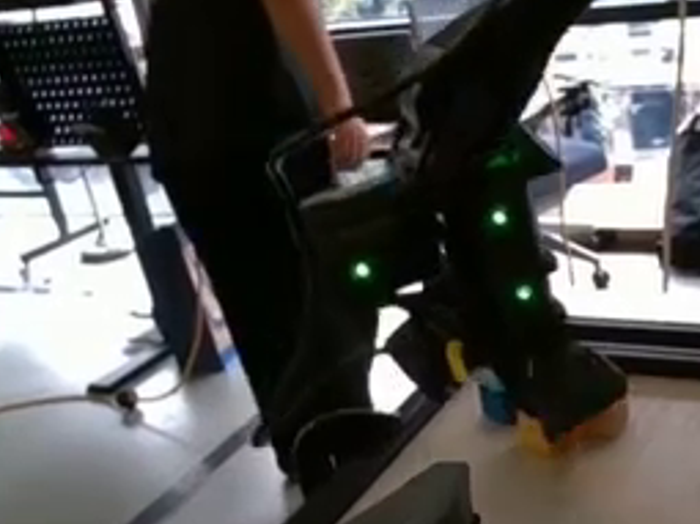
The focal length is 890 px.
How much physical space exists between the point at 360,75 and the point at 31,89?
865mm

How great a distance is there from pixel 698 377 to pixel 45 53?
2241 mm

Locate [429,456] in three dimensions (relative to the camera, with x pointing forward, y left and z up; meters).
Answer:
(0.658, -0.060, -0.145)

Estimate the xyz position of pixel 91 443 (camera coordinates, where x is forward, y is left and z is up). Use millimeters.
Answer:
(2830, 751, -549)

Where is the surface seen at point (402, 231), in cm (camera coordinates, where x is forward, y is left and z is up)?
(51.1, -3.1, 1.7)

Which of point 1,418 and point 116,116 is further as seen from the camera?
point 1,418

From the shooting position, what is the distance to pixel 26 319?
3.961 meters

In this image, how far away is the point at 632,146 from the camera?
3502 mm

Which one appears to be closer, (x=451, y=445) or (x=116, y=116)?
(x=451, y=445)

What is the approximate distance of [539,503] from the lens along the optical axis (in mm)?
573

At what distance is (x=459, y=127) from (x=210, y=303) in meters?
2.761

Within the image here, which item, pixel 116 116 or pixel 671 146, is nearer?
pixel 116 116

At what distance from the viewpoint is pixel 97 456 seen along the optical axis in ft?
8.955

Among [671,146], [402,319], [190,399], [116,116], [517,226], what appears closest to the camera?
[517,226]

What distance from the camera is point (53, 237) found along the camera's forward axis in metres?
4.590

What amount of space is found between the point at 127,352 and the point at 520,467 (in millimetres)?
2942

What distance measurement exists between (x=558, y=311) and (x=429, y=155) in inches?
5.35

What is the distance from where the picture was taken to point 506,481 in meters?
0.606

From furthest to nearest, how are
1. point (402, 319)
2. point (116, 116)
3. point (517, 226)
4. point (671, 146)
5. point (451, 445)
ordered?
1. point (671, 146)
2. point (116, 116)
3. point (451, 445)
4. point (402, 319)
5. point (517, 226)

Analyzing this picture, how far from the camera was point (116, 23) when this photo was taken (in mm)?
2426

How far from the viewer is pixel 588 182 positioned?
3598 mm

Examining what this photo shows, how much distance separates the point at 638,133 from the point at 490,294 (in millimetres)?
3182

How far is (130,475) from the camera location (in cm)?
258.9
